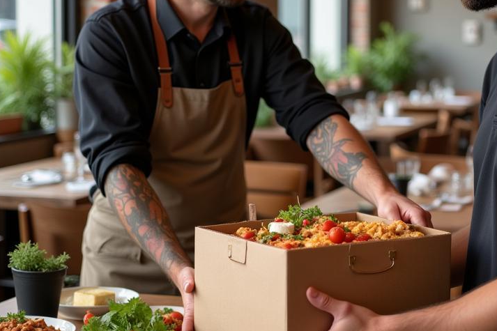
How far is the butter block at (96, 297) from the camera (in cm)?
199.3
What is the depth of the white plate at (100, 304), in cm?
195.7
